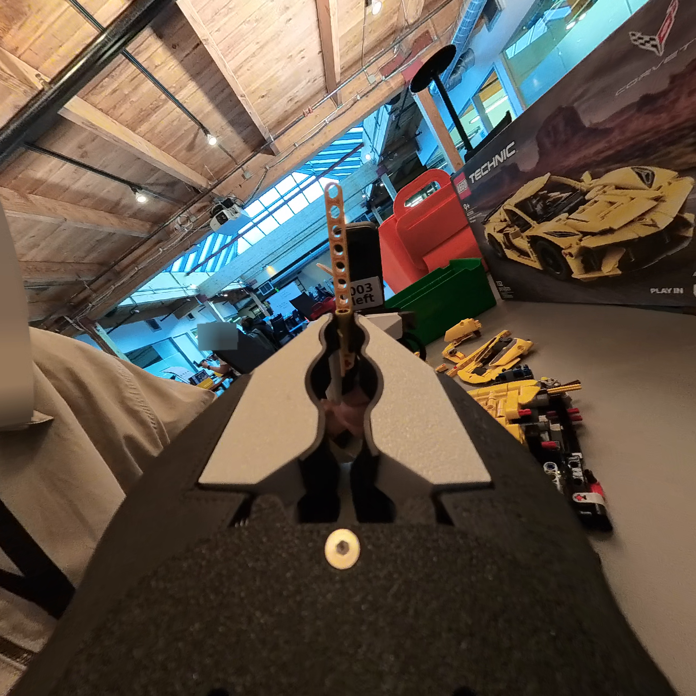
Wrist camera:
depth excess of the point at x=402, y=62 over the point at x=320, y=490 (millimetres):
4075
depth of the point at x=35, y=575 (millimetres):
239
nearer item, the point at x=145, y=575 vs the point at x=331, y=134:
point at x=145, y=575
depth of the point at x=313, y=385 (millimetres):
93
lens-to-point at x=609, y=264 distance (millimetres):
347
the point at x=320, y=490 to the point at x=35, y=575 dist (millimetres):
250
